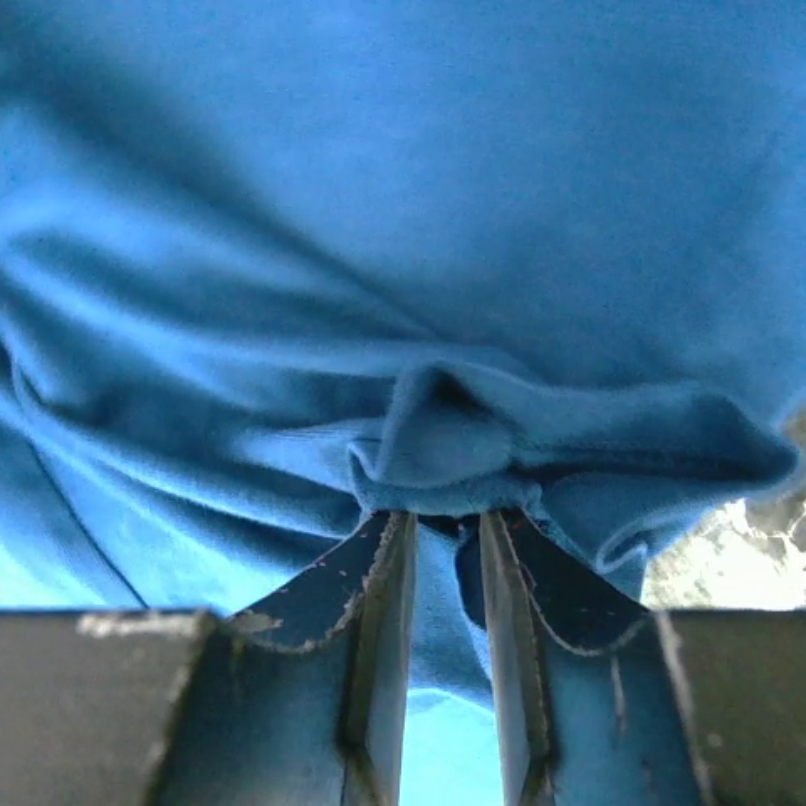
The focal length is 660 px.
Before grasping the blue cloth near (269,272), does the gripper need to go left? (Y/N) -> Y
How far does the hand need to go straight ahead to be even with the blue cloth? -> 18 mm
